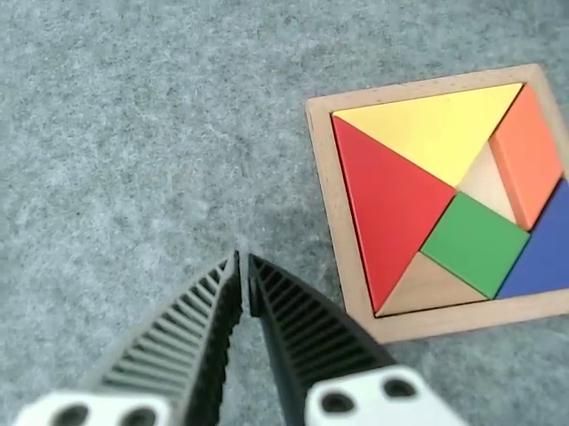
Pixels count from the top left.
The physical width of the green square comes out to 1.4 in.
In camera coordinates, the green square has a depth of 6.8 in.
The distance separating the green square located at (473, 241) and the yellow triangle located at (439, 132) is roughly 2.0 in.
The yellow triangle located at (439, 132) appears at a camera distance of 7.2 in.
